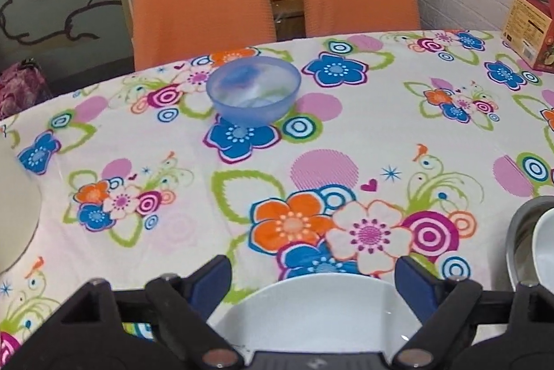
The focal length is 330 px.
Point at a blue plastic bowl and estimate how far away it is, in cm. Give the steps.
Position in the image: (254, 91)
Edges: (209, 98), (300, 85)
Apparent size = √((300 − 209)² + (98 − 85)²) = 92 px
True size ≈ 9.5 cm
Distance = focal length × true size / apparent size = 330 × 9.5 / 92 = 34.1 cm
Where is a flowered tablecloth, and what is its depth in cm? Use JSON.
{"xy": [376, 134], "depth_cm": 35.1}
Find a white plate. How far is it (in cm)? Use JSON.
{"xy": [309, 312], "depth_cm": 19.9}
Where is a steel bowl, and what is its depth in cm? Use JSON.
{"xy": [521, 241], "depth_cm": 22.5}
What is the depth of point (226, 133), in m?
0.339
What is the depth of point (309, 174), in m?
0.310
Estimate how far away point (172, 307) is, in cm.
7.8
